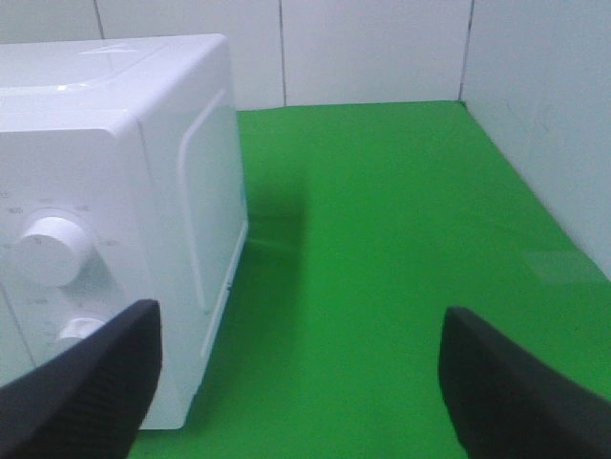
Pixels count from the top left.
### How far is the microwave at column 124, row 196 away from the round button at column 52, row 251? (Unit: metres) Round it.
0.05 metres

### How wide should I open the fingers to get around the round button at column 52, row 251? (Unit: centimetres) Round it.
3 centimetres

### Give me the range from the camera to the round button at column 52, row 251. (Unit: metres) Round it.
0.26 metres

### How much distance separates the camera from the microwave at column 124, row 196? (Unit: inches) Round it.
10 inches

